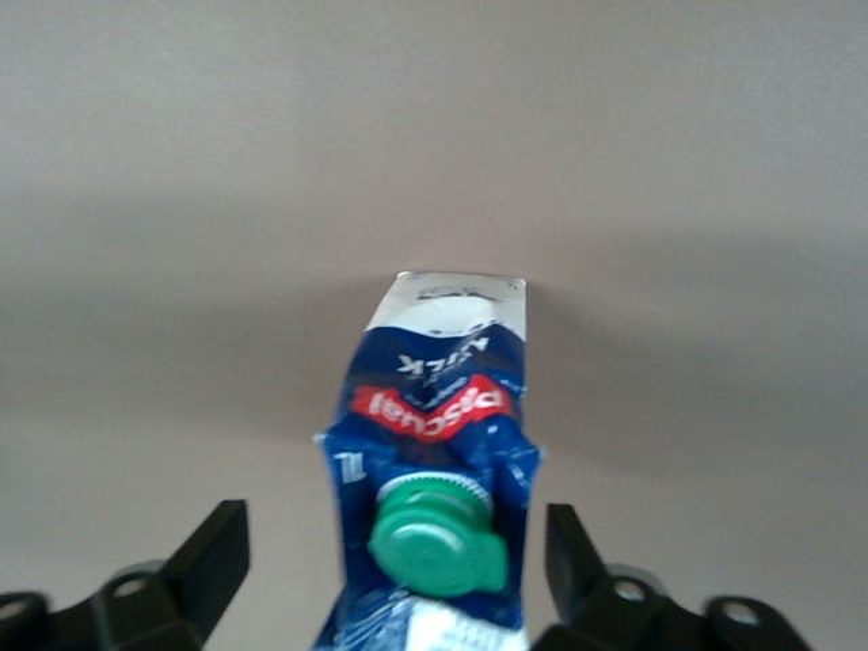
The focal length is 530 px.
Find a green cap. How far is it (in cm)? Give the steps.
Position in the image: (436, 543)
Opposite edges: (370, 543), (489, 528)
Size in pixels = √((489 − 370)² + (543 − 528)²) = 120 px
Actual size ≈ 3.0 cm
Distance = focal length × actual size ÷ size in pixels = 530 × 3.0 ÷ 120 = 13.2 cm
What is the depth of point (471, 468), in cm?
13.5
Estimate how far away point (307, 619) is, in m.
0.41
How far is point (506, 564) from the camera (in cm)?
13.2
